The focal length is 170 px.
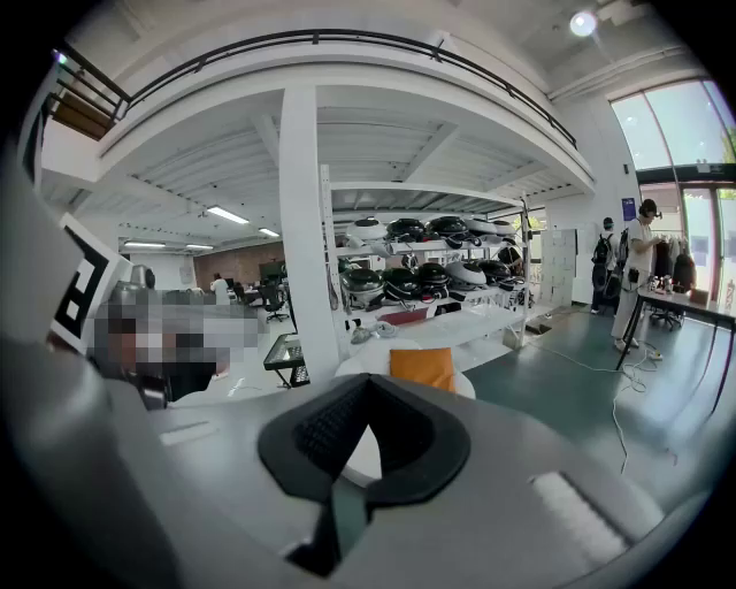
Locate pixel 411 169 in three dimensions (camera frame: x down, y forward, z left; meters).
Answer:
(-1.918, 2.349, -0.634)

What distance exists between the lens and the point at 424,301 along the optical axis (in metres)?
1.207

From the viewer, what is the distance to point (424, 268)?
145.2 cm

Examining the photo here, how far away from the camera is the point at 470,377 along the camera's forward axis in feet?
4.217

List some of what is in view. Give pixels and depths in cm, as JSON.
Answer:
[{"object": "pillow", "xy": [422, 368], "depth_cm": 92.9}]

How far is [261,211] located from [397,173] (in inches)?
121.65

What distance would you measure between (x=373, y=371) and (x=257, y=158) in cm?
276.5

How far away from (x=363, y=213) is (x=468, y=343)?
6.474 feet

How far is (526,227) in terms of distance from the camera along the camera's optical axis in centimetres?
134.2

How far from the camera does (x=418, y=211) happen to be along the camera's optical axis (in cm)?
163.6

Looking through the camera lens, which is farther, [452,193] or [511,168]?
[511,168]

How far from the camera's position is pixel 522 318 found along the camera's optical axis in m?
1.518

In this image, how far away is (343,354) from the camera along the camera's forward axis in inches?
45.14

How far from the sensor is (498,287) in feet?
4.459

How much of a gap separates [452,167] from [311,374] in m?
3.408

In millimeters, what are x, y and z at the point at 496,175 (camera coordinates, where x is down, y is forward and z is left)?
(-2191, 2461, -2354)

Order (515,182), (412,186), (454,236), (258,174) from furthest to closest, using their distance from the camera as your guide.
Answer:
1. (515,182)
2. (258,174)
3. (454,236)
4. (412,186)

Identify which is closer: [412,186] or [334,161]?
[412,186]
